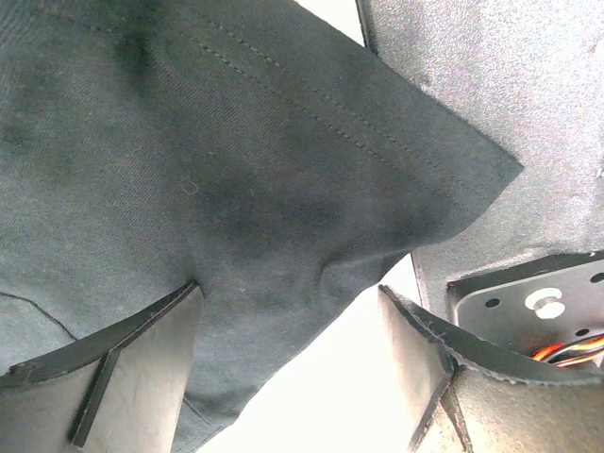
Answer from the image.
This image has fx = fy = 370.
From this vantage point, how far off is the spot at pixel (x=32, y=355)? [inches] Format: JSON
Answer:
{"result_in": 6.5}
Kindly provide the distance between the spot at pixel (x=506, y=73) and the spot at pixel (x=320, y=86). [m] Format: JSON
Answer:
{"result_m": 0.049}
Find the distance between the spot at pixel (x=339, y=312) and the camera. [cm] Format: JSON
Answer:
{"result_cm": 15.6}
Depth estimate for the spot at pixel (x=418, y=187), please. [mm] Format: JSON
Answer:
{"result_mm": 111}
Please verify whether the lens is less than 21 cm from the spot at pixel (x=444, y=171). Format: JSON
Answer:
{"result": true}
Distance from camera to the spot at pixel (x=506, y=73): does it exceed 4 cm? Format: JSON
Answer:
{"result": true}
